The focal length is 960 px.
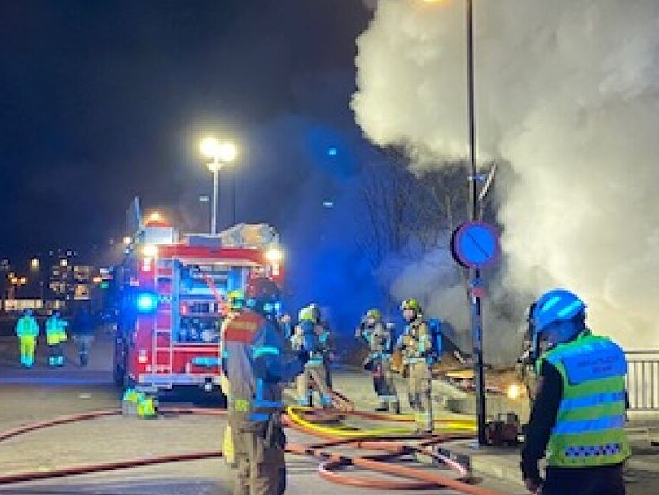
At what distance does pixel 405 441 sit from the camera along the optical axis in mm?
11012

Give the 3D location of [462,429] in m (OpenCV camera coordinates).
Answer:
(1.62, 2.24, 12.05)

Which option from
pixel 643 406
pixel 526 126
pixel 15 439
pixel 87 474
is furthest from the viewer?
pixel 526 126

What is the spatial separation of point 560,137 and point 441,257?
11.0 meters

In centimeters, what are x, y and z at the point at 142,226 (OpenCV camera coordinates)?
(-303, -34, 1533)

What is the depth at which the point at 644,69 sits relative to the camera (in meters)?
15.6

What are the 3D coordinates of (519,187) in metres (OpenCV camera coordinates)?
(3.35, -1.06, 17.40)

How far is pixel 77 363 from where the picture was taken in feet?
84.2

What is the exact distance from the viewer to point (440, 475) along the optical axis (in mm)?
8955

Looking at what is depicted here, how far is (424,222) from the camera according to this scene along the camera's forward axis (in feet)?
89.0

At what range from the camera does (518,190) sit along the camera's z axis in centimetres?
1743

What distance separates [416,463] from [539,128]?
8256 millimetres

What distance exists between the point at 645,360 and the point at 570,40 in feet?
18.0

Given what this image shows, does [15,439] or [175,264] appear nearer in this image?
[15,439]

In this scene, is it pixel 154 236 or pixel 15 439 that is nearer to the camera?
pixel 15 439

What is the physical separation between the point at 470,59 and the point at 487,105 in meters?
6.64

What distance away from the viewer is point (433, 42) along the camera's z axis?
1765cm

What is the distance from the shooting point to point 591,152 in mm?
15966

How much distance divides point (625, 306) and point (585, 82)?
3.66m

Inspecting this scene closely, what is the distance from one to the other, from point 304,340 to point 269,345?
6.47 m

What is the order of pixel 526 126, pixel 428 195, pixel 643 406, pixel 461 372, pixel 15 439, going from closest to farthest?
1. pixel 15 439
2. pixel 643 406
3. pixel 526 126
4. pixel 461 372
5. pixel 428 195

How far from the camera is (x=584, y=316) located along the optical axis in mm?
4989

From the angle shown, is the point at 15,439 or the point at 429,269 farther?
the point at 429,269
